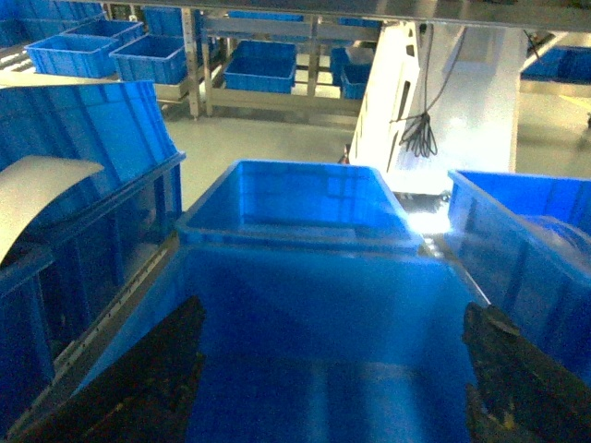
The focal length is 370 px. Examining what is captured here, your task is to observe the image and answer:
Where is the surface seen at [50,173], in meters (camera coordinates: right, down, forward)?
(-0.270, -0.062, 0.397)

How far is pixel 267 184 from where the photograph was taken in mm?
854

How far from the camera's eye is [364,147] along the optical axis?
4.087 ft

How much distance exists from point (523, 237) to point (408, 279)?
0.220 meters

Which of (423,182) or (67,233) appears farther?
(423,182)

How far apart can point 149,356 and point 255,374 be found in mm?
418

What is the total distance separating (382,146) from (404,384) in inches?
33.92

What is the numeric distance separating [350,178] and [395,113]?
0.422m

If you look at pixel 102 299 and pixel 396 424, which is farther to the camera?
pixel 102 299

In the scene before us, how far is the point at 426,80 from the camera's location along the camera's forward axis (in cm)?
106.2

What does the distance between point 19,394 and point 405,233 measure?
0.477 meters

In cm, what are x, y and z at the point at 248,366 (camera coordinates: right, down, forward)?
(-6.9, 17.2, 47.0)

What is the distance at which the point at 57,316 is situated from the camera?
0.457 m

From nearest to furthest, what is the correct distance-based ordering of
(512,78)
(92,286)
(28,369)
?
(28,369) → (92,286) → (512,78)

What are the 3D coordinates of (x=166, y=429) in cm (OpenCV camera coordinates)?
(-2.9, 4.2, 7.8)

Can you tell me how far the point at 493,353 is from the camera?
0.276 ft

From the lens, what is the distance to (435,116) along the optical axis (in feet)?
3.612

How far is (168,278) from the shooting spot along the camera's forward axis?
0.369m

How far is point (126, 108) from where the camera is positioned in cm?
64.5

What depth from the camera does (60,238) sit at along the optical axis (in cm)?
42.3

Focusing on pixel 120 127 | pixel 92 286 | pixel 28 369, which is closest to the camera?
pixel 28 369

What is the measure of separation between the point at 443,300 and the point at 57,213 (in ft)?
1.537

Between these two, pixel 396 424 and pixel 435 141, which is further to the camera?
pixel 435 141
